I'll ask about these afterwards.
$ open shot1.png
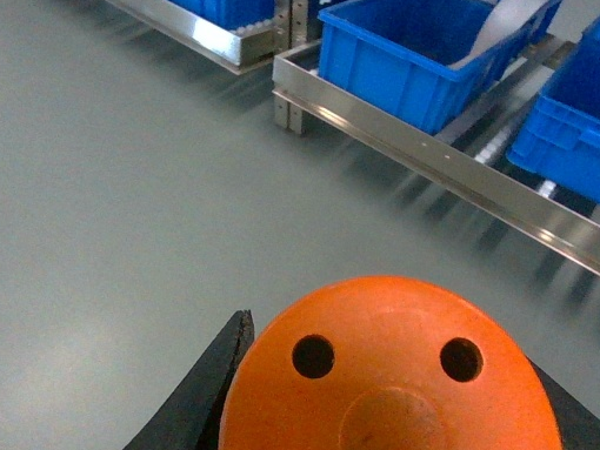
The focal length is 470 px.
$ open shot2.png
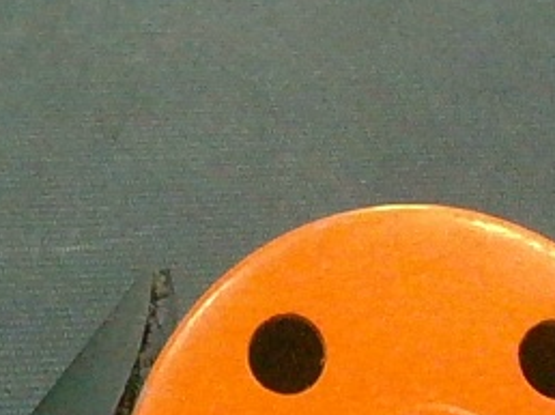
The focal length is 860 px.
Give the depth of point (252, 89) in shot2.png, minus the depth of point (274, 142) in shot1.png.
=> -122.5cm.
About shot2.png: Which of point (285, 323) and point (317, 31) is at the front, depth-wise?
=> Point (285, 323).
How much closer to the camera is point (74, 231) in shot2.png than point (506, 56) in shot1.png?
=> 93.9cm.
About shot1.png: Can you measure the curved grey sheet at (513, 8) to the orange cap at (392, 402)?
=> 140.0cm.
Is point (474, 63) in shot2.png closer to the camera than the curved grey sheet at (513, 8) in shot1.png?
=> Yes.
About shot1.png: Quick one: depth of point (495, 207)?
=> 100.7cm.
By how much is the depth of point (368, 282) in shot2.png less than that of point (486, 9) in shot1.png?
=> 124.3cm.
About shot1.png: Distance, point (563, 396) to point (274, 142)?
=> 150.7cm.
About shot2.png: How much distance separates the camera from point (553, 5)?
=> 35.5cm.
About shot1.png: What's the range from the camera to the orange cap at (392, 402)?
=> 6.5cm.
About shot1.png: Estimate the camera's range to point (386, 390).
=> 6.5cm.
